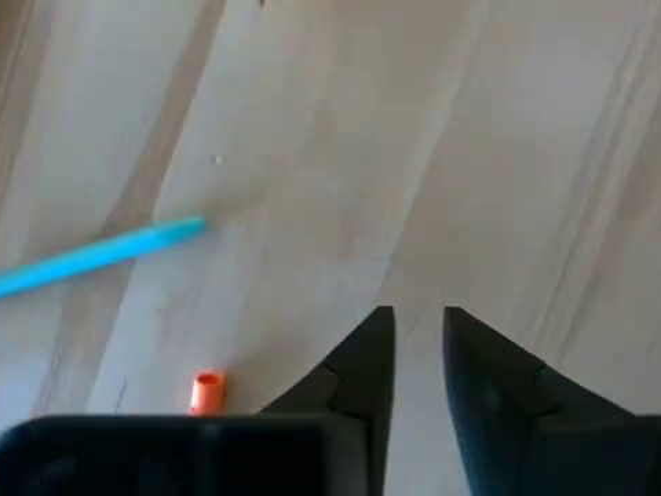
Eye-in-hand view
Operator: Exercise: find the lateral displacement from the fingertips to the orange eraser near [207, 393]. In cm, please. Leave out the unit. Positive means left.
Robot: 7.4
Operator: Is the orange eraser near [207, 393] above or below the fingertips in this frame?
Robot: below
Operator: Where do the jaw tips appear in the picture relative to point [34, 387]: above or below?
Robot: above
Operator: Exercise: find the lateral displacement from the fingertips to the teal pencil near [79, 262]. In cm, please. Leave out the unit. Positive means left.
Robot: 12.2
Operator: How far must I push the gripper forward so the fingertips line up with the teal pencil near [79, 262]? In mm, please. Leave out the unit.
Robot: 53
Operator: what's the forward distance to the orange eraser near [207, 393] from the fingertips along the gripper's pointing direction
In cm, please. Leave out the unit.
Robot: 3.5
